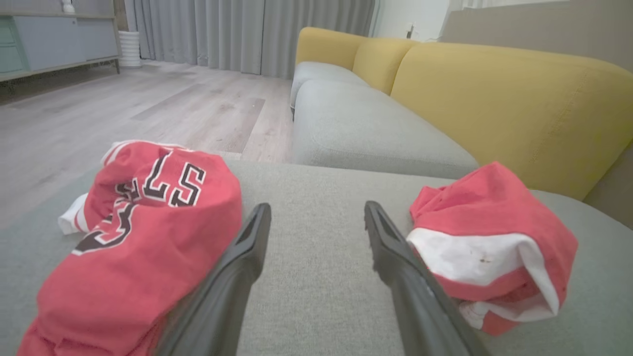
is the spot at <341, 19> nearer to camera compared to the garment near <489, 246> No.
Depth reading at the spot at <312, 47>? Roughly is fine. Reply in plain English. The camera is 2.6 meters from the spot at <312, 47>.
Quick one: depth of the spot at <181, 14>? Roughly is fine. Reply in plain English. It's 3.1 meters away.
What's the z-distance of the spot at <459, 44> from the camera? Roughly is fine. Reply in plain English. Its depth is about 1.1 meters.
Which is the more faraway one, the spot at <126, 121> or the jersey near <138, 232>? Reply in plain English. I think the spot at <126, 121>.
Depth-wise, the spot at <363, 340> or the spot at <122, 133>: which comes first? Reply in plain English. It looks like the spot at <363, 340> is nearer.
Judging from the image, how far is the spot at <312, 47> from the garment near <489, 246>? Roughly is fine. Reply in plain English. roughly 3.0 meters
